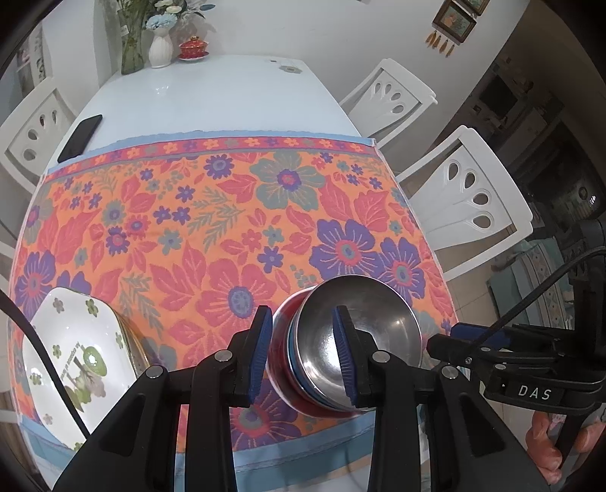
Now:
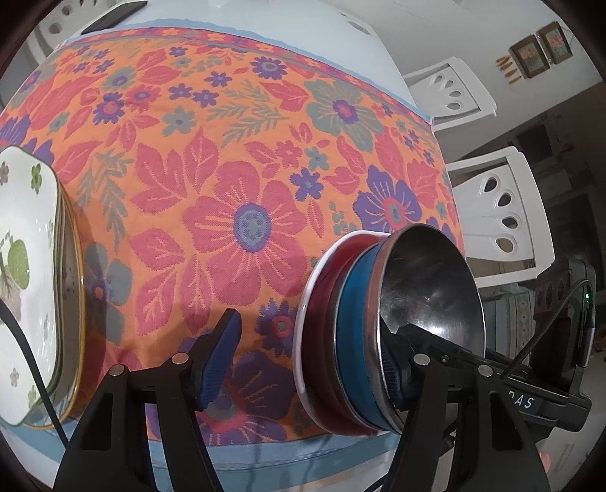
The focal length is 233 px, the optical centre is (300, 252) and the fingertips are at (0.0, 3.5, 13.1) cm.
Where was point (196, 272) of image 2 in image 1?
[214, 340]
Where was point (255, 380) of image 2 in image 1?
[268, 397]
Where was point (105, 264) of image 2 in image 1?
[156, 348]
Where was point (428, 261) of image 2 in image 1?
[355, 294]
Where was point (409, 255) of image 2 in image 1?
[339, 295]
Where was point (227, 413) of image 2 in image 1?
[256, 422]
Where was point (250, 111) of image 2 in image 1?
[216, 215]
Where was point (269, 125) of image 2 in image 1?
[232, 222]
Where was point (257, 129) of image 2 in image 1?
[225, 228]
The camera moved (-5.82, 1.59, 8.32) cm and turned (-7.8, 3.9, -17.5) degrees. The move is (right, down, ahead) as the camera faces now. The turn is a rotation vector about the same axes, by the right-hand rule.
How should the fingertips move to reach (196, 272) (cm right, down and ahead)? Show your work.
Match in image 1: (214, 340)
Lens distortion: too large to triangulate
Depth by eye ≈ 14.9 cm
Right of the camera ≈ -7.2 cm
Down from the camera ≈ 1.4 cm
Offset = (right, down, depth) - fingertips = (-7.2, 1.4, 14.9) - (0.0, 3.5, 13.1) = (-7.2, -2.1, 1.8) cm
Between the fingers? no
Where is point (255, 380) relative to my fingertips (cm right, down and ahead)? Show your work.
Match in image 1: (268, 397)
Lens distortion: too large to triangulate
Depth by eye ≈ 14.8 cm
Right of the camera ≈ -3.3 cm
Down from the camera ≈ 9.2 cm
Offset = (right, down, depth) - fingertips = (-3.3, 9.2, 14.8) - (0.0, 3.5, 13.1) = (-3.3, 5.7, 1.7) cm
Between the fingers? no
